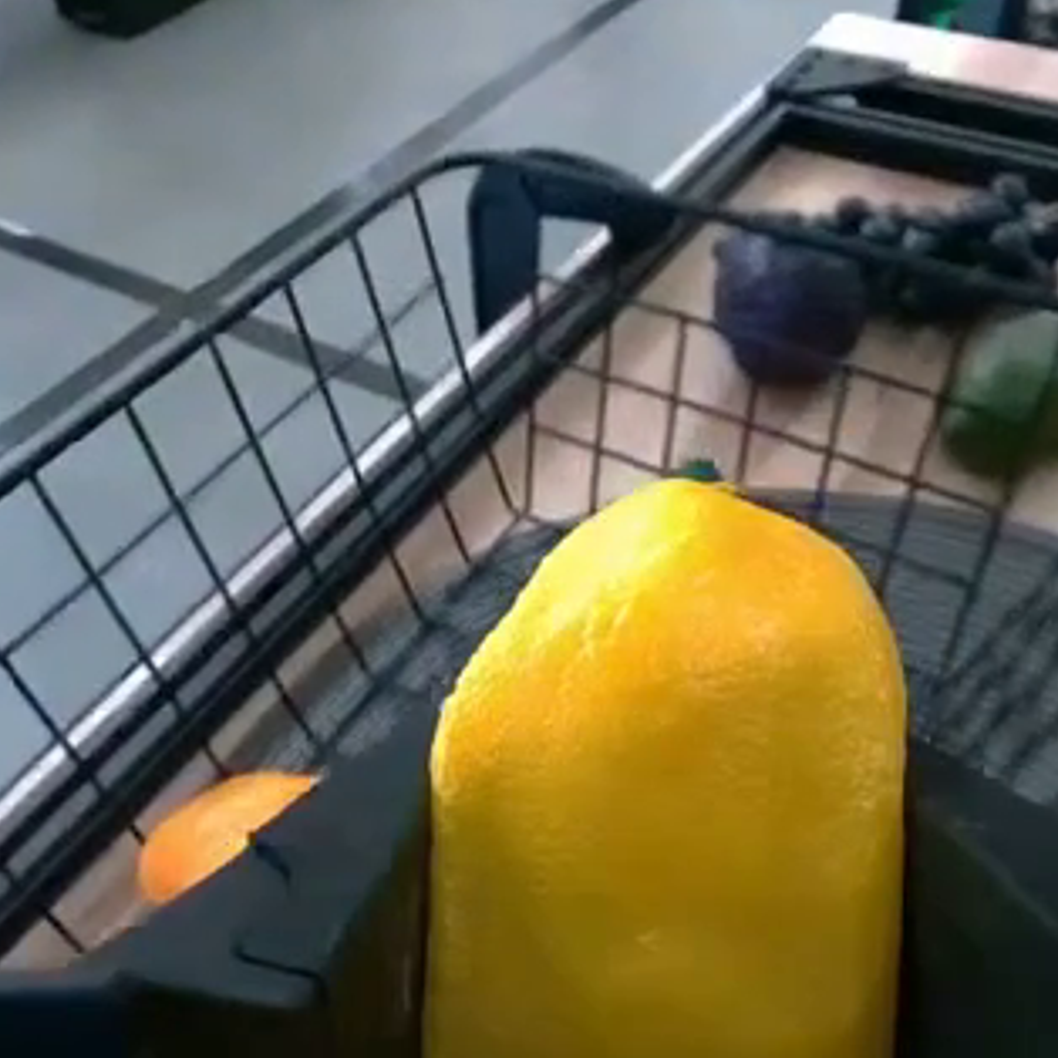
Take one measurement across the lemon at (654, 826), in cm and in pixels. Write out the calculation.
True size ≈ 3.6 cm
Opposite edges: (434, 820), (902, 833)
Size in the image = √((902 − 434)² + (833 − 820)²) = 468 px
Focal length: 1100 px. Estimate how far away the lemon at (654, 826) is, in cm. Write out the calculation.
Depth = focal length × true size / size in the image = 1100 × 3.6 / 468 = 8.5 cm
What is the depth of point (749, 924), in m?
0.080
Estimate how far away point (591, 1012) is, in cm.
8.0
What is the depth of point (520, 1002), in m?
0.081
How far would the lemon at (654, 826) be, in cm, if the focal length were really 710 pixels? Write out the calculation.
Depth = focal length × true size / size in the image = 710 × 3.6 / 468 = 5.5 cm
